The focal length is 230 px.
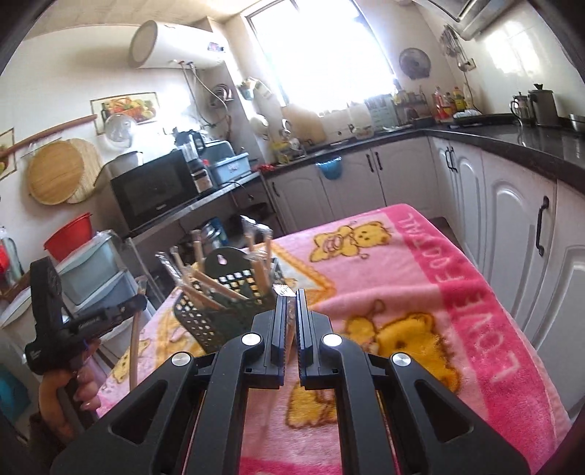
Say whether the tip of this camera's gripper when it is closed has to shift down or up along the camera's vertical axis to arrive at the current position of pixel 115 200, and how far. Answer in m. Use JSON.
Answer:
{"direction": "up", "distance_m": 0.211}

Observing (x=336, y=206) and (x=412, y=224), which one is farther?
(x=336, y=206)

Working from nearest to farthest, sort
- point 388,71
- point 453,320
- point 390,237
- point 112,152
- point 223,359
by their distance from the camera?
point 223,359 → point 453,320 → point 390,237 → point 112,152 → point 388,71

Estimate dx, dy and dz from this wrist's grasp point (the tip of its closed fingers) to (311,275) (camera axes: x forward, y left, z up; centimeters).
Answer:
(35.1, -4.4, -3.9)

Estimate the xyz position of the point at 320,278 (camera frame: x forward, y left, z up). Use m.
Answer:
(0.459, -0.063, -0.080)

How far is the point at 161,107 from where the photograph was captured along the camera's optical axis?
4.257 ft

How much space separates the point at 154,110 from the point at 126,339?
1.546 metres

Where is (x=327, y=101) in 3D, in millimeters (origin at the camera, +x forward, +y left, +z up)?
(1817, -348, 1317)

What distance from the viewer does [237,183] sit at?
140.1 cm

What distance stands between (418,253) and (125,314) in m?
0.492

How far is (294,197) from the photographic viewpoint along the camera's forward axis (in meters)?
1.724

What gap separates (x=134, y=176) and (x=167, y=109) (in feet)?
3.224

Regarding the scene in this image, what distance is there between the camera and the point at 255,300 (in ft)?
0.929

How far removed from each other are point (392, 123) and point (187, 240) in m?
1.800

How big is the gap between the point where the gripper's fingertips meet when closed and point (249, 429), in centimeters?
21.4

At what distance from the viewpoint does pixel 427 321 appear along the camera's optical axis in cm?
25.3

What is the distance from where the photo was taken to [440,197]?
50.72 inches

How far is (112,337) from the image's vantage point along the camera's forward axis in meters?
0.642

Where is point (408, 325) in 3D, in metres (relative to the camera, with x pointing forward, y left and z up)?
(0.265, -0.163, -0.117)

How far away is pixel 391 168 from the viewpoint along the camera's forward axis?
1.340m

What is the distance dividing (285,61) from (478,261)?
2.354 m

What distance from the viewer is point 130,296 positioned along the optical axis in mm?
780

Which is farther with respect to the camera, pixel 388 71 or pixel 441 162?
pixel 388 71

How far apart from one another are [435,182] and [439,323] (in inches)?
54.19

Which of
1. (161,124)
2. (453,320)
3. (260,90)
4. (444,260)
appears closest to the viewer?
(453,320)

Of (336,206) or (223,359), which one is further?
(336,206)

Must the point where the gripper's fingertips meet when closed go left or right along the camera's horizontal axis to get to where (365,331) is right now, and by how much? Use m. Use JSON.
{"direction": "right", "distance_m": 0.107}
